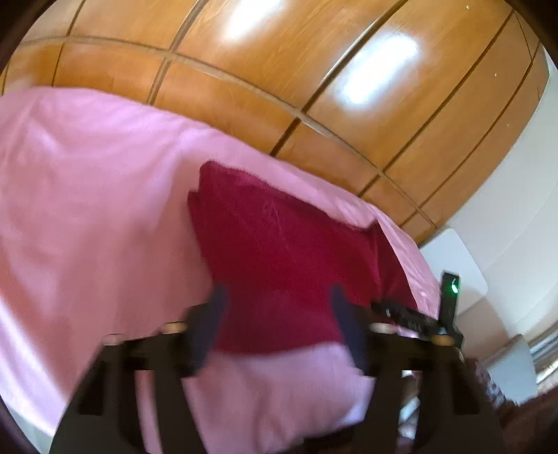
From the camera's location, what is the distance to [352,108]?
55.3cm

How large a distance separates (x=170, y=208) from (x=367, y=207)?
72.4 cm

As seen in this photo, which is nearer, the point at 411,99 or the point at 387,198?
the point at 411,99

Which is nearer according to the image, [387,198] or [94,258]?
[94,258]

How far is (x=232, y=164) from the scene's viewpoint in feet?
1.36

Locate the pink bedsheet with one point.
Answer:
(87, 209)

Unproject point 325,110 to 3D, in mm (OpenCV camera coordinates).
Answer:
(137, -361, 555)

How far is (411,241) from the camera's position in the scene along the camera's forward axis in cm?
98.6

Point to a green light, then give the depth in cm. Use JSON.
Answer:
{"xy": [451, 290], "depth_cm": 25.1}

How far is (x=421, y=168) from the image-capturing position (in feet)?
2.48

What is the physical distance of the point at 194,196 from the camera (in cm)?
26.9

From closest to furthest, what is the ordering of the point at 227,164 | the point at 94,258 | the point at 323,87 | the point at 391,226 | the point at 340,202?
the point at 94,258
the point at 227,164
the point at 323,87
the point at 340,202
the point at 391,226

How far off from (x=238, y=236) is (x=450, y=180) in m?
1.12

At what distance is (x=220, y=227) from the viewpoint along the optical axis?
0.24 meters

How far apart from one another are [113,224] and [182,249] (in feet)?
0.29

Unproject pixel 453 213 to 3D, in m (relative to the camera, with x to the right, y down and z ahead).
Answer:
(1.103, -0.128, 1.036)

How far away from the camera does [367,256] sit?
16.54 inches

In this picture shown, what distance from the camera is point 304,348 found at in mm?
224

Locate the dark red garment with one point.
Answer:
(279,251)

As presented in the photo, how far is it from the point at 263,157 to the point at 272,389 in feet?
1.59
